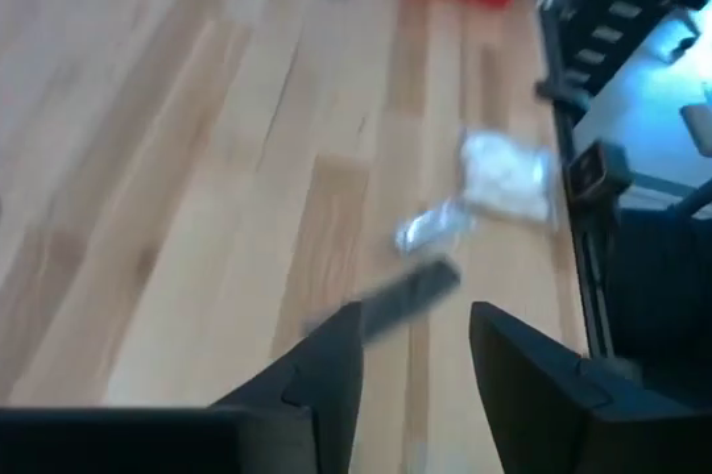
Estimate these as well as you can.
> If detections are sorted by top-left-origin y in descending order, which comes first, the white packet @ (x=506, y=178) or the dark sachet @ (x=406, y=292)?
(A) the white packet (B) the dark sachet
(B) the dark sachet
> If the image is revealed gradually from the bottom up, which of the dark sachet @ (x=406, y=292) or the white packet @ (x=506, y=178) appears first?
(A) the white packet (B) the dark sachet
(B) the dark sachet
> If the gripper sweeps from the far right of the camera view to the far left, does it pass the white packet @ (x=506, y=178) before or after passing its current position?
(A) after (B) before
(B) before
